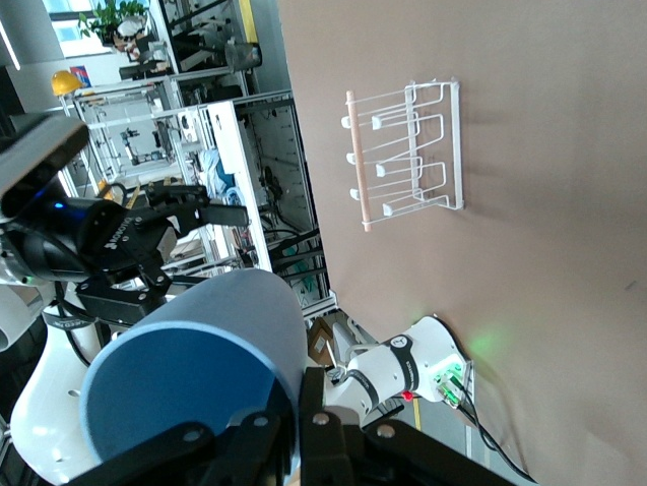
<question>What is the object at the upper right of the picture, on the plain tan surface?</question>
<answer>It is a white wire rack with a light wooden bar along one side.</answer>
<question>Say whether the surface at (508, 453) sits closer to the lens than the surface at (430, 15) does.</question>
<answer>No</answer>
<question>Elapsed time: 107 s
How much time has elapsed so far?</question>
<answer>107 seconds</answer>
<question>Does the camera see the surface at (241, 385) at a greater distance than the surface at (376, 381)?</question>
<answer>No</answer>
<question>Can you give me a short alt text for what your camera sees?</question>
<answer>A robot gripper at a blue cup, with a white wire rack on a tan surface and other robot arms in a cluttered lab.</answer>
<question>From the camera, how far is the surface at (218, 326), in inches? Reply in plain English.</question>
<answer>In this image, the depth of the surface at (218, 326) is roughly 5.1 in.</answer>
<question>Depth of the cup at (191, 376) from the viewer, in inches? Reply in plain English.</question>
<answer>In this image, the depth of the cup at (191, 376) is roughly 7.2 in.</answer>
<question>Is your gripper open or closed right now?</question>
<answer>Partly open, around the cup's wall</answer>
